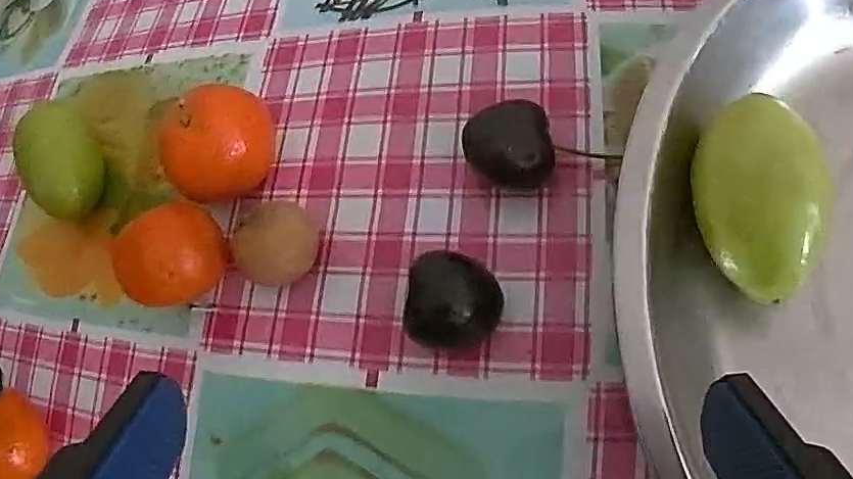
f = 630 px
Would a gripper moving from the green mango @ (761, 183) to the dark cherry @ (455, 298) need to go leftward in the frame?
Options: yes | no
yes

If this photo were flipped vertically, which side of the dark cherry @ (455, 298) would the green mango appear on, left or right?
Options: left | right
right

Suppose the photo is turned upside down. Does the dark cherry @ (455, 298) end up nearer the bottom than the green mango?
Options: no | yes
no

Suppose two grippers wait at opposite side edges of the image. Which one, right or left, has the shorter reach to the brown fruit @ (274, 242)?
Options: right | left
left

